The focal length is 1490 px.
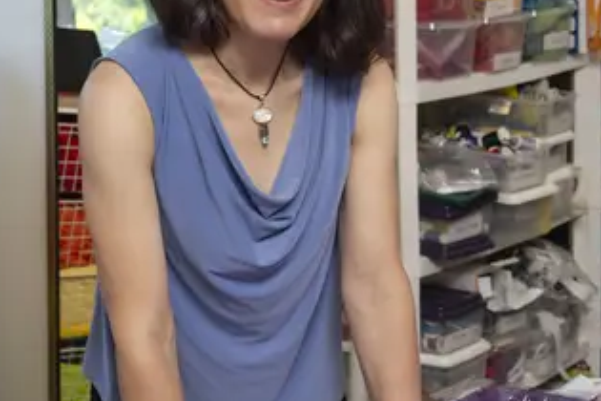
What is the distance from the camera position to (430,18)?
2868 mm

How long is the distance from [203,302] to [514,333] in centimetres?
154

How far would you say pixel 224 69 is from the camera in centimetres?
180

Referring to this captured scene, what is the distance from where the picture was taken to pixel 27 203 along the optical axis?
295 cm

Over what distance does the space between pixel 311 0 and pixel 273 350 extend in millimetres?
427

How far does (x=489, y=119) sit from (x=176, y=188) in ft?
4.98

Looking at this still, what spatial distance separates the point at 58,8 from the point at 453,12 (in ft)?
2.46

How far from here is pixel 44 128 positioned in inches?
113

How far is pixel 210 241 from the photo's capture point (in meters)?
1.75

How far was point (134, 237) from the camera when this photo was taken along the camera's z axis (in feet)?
5.46

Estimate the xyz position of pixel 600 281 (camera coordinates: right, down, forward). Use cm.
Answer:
(70, 19, 345)

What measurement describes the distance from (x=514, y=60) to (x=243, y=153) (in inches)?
54.6

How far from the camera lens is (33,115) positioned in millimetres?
2893

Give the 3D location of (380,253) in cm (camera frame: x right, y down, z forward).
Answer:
(10, 7, 187)

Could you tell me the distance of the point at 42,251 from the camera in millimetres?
2947

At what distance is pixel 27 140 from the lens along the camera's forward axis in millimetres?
2918

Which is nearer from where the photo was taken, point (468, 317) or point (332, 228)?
point (332, 228)

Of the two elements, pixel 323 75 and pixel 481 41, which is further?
pixel 481 41

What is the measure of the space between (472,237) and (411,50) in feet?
1.47

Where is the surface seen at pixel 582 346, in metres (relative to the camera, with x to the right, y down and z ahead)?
(0.66, 0.34, 3.43)

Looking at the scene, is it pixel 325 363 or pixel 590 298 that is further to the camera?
pixel 590 298
